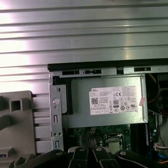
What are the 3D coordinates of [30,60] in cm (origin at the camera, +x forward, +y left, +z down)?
(37.6, 14.6, -6.6)

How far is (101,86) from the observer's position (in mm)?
223

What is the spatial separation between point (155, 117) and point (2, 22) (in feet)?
1.630

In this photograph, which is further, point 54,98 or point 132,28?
point 132,28

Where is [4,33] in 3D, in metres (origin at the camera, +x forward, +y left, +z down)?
(0.375, 0.220, -0.142)

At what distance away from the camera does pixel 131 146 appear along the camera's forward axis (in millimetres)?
362

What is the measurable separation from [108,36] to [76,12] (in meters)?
0.112

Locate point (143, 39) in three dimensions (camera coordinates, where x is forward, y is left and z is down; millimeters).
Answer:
(397, -167, -126)

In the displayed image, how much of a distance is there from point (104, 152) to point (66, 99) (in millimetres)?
113

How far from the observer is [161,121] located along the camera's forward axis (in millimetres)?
377

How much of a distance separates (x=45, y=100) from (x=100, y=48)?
8.21 inches

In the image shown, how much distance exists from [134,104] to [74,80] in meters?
0.103

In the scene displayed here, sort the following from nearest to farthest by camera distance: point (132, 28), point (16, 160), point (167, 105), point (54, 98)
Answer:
1. point (54, 98)
2. point (16, 160)
3. point (167, 105)
4. point (132, 28)

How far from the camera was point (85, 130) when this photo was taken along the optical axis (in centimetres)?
35.6

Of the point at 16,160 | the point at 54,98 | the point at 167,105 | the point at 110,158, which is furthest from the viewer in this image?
the point at 167,105

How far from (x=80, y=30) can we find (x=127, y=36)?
13.5 cm

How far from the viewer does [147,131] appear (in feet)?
1.121

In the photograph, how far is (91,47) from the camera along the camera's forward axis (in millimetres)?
387

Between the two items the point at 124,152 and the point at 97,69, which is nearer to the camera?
the point at 124,152

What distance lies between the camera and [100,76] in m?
0.219

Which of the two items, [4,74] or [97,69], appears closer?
[97,69]

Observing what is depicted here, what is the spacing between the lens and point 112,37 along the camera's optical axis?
39.2 cm

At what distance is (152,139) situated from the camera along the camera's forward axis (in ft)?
1.188
